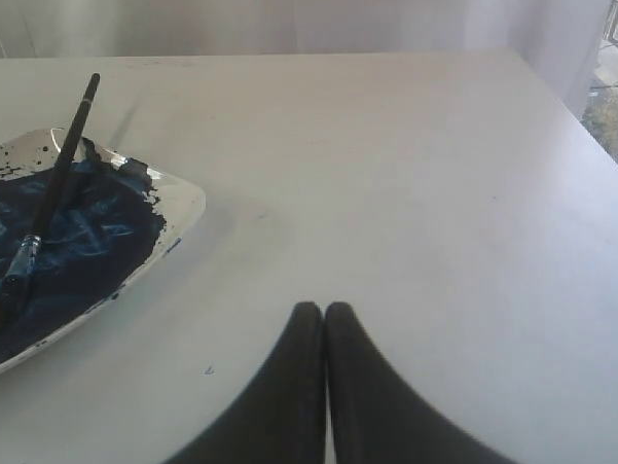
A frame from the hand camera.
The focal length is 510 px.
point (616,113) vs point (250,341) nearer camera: point (250,341)
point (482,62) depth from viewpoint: 64.5 centimeters
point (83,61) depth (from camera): 68.8 centimeters
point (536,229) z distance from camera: 38.7 centimeters
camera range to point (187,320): 32.8 centimeters
